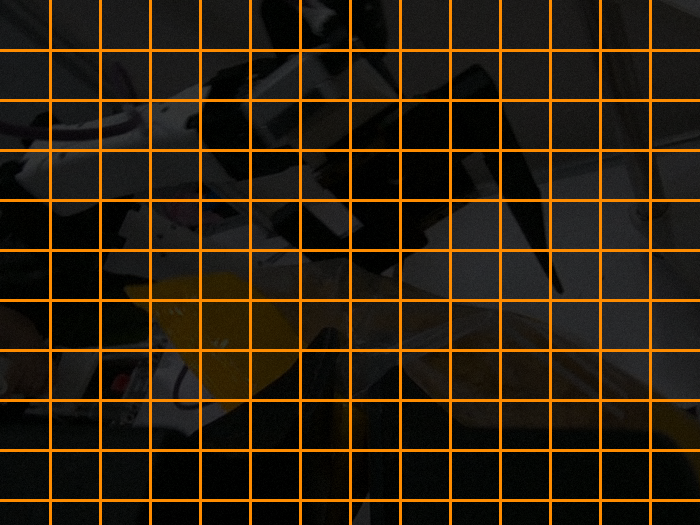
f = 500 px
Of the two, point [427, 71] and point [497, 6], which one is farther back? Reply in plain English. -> Between point [427, 71] and point [497, 6], the object deeper in the scene is point [427, 71].
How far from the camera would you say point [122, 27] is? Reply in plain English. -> Seen from the camera, point [122, 27] lies at a depth of 0.681 m.
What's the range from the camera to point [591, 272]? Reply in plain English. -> The camera is separated from point [591, 272] by 0.548 m.
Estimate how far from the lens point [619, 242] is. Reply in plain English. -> Point [619, 242] lies at roughly 0.548 m from the camera.
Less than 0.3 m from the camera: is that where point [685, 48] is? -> no
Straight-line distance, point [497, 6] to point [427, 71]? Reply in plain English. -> Between point [497, 6] and point [427, 71], the distance is 0.116 m.
